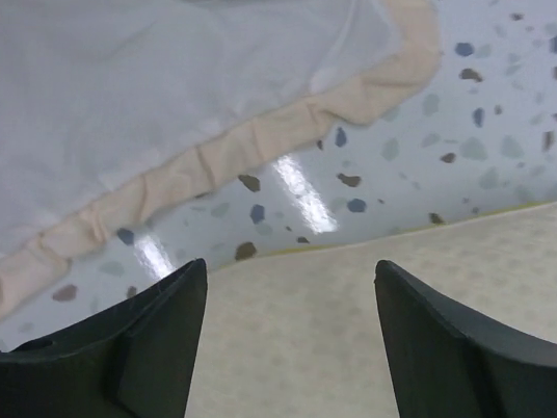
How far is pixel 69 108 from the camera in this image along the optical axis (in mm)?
314

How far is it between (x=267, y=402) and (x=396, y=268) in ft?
0.560

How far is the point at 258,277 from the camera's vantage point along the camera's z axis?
0.884 feet

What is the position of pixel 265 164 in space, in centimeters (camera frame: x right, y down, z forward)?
(-1.0, -3.5, 33.1)

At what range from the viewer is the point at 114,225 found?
12.55 inches

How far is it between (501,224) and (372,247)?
8.7cm

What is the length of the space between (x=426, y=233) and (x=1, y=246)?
0.318m

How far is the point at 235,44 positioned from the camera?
1.020 feet

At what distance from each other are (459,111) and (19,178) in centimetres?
35.2

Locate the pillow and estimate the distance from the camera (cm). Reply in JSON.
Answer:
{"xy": [307, 362], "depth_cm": 25.7}

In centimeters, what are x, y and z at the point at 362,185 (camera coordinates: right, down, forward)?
(6.9, -1.9, 33.5)

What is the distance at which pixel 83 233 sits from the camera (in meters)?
0.318

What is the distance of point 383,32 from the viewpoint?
0.331 metres

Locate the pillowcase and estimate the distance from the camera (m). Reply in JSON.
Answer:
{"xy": [109, 92], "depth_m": 0.314}

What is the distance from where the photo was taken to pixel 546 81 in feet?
1.104

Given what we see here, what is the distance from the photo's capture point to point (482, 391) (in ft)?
0.210
